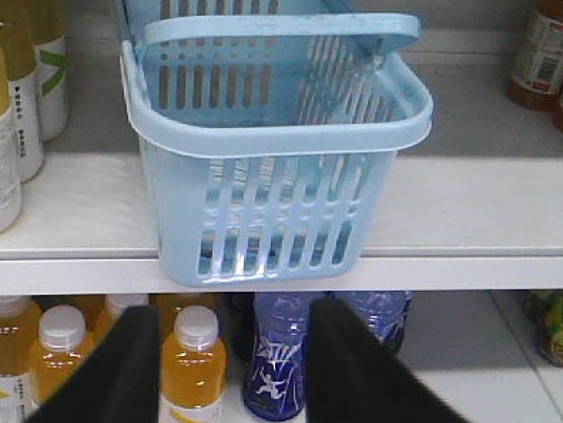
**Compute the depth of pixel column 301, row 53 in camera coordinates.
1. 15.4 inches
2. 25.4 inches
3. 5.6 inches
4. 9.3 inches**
2

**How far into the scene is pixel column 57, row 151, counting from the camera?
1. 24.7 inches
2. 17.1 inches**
1

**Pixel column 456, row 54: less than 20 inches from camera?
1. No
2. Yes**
1

